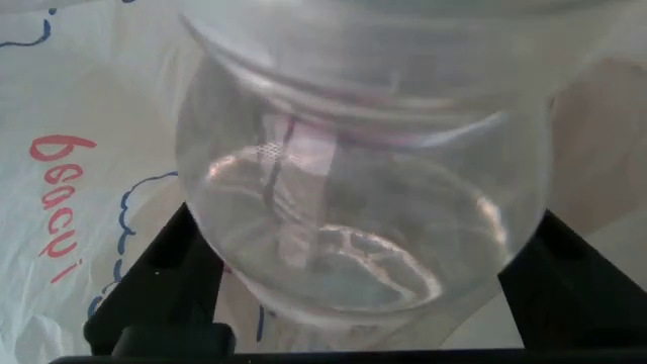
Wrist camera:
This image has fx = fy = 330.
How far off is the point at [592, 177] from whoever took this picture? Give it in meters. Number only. 0.177
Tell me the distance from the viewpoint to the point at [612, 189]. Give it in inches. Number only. 6.6
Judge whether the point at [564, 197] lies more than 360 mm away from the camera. No
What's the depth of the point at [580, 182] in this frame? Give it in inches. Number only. 7.1
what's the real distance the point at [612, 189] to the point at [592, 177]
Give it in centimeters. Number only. 1.1
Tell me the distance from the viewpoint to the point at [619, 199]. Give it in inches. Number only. 6.5
